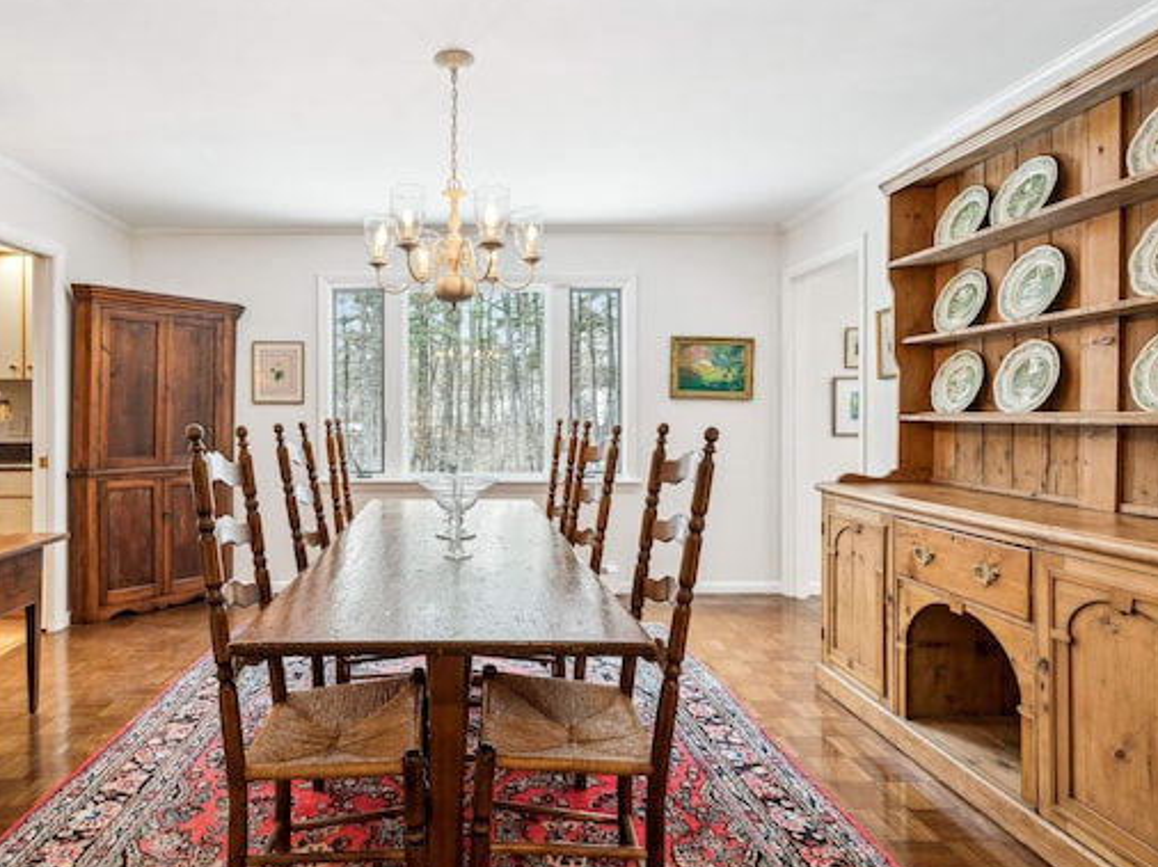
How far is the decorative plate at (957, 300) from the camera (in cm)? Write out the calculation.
Edges: (975, 267), (946, 333)
Real span ~ 28.2 cm
Apparent span = sqrt((975 - 946)**2 + (333 - 267)**2) = 72 px
Focal length ~ 780 px
Depth = focal length * real span / apparent span = 780 * 28.2 / 72 = 305.5 cm
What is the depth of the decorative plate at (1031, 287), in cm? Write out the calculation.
Edges: (1056, 246), (1006, 321)
Real span ~ 31.4 cm
Apparent span = sqrt((1056 - 1006)**2 + (321 - 246)**2) = 90 px
Depth = focal length * real span / apparent span = 780 * 31.4 / 90 = 272.1 cm
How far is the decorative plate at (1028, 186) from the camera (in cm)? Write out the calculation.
Edges: (990, 224), (1058, 161)
Real span ~ 32.6 cm
Apparent span = sqrt((1058 - 990)**2 + (224 - 161)**2) = 93 px
Depth = focal length * real span / apparent span = 780 * 32.6 / 93 = 273.4 cm
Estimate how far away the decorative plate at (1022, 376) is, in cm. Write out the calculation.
Edges: (1027, 339), (1026, 413)
Real span ~ 26.0 cm
Apparent span = sqrt((1027 - 1026)**2 + (413 - 339)**2) = 74 px
Depth = focal length * real span / apparent span = 780 * 26.0 / 74 = 274.1 cm
